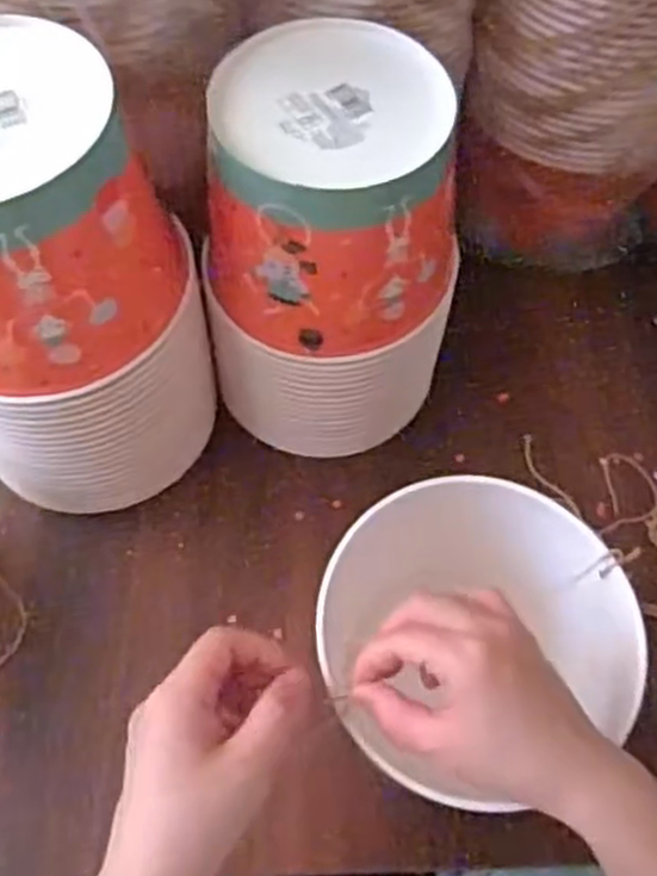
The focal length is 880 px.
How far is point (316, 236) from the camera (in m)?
0.490
